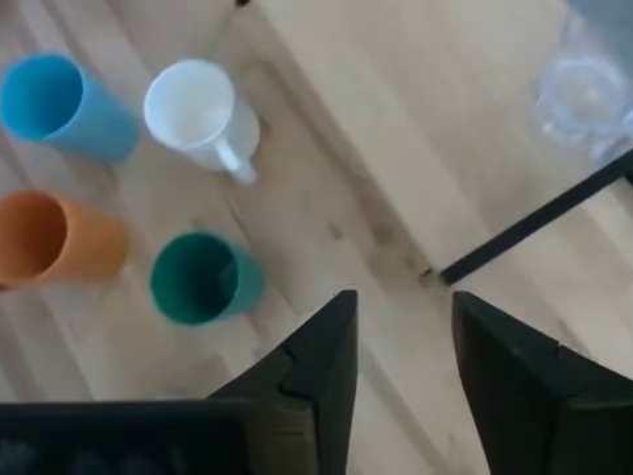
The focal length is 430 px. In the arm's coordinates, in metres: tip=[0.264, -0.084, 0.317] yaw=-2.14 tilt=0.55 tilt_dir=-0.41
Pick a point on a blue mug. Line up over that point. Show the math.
Blue mug: at (91, 118)
Spot straight below the gripper: (417, 316)
Gap right in the image ≈ -0.308 m
Gap up in the image ≈ 0.184 m
Image right, in the arm's axes = (cos(yaw), sin(yaw)) = (cos(-2.14), sin(-2.14)) = (-0.539, -0.842)
Image up, in the arm's axes = (-sin(yaw), cos(yaw)) = (0.842, -0.539)
Move = gap right × image right + gap up × image up = -0.308 × (-0.539, -0.842) + 0.184 × (0.842, -0.539) = (0.321, 0.160) m
Goal = tip + move = (0.264, -0.084) + (0.321, 0.160) = (0.585, 0.076) m
Length of the move = √(0.321² + 0.160²) = 0.359 m
Lined up already (within 0.02 m)? 0.359 ≥ 0.02, so no
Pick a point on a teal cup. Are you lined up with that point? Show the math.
Teal cup: at (209, 284)
Spot straight below the gripper: (417, 316)
Gap right in the image ≈ -0.207 m
Gap up in the image ≈ 0.030 m
Image right, in the arm's axes = (cos(yaw), sin(yaw)) = (cos(-2.14), sin(-2.14)) = (-0.539, -0.842)
Image up, in the arm's axes = (-sin(yaw), cos(yaw)) = (0.842, -0.539)
Move = gap right × image right + gap up × image up = -0.207 × (-0.539, -0.842) + 0.030 × (0.842, -0.539) = (0.137, 0.158) m
Goal = tip + move = (0.264, -0.084) + (0.137, 0.158) = (0.401, 0.074) m
Length of the move = √(0.137² + 0.158²) = 0.209 m
Lined up (within 0.02 m)? 0.209 ≥ 0.02, so no
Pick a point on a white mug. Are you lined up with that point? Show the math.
White mug: at (202, 123)
Spot straight below the gripper: (417, 316)
Gap right in the image ≈ -0.216 m
Gap up in the image ≈ 0.192 m
Image right, in the arm's axes = (cos(yaw), sin(yaw)) = (cos(-2.14), sin(-2.14)) = (-0.539, -0.842)
Image up, in the arm's axes = (-sin(yaw), cos(yaw)) = (0.842, -0.539)
Move = gap right × image right + gap up × image up = -0.216 × (-0.539, -0.842) + 0.192 × (0.842, -0.539) = (0.278, 0.078) m
Goal = tip + move = (0.264, -0.084) + (0.278, 0.078) = (0.542, -0.006) m
Length of the move = √(0.278² + 0.078²) = 0.289 m
Lined up (within 0.02 m)? 0.289 ≥ 0.02, so no
